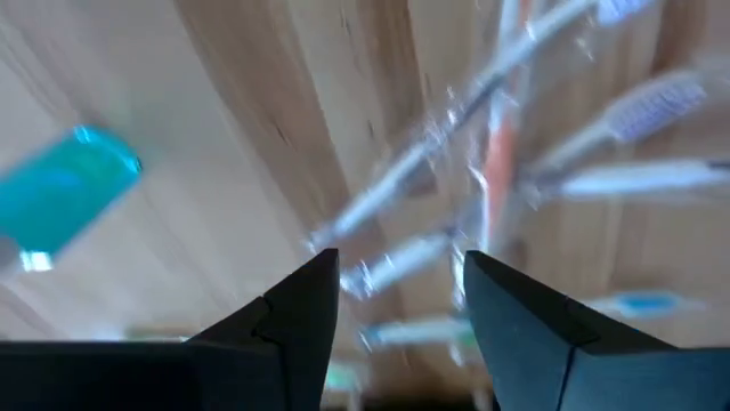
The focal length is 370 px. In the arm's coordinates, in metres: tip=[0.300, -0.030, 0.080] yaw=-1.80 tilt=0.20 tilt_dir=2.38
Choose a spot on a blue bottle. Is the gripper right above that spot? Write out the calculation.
Blue bottle: at (69, 200)
Going straight down, the gripper lands at: (406, 167)
Gap right in the image ≈ -0.138 m
Gap up in the image ≈ 0.000 m
Image right, in the arm's axes = (cos(yaw), sin(yaw)) = (cos(-1.80), sin(-1.80)) = (-0.227, -0.974)
Image up, in the arm's axes = (-sin(yaw), cos(yaw)) = (0.974, -0.227)
Move = gap right · image right + gap up · image up = -0.138 · (-0.227, -0.974) + 0.000 · (0.974, -0.227) = (0.031, 0.134) m
Target = tip + move = (0.300, -0.030) + (0.031, 0.134) = (0.331, 0.104) m
Length of the move = √(0.031² + 0.134²) = 0.138 m
Lined up (within 0.02 m)? 0.138 ≥ 0.02, so no
